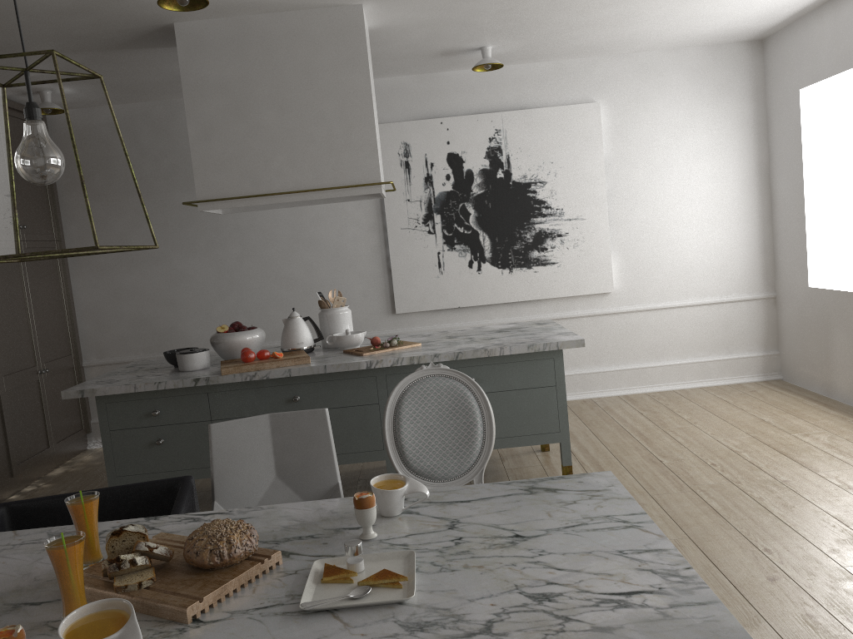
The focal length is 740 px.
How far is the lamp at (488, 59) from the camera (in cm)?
455.5
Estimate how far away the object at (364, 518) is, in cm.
164.1
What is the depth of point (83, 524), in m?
1.581
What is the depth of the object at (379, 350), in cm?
363.7
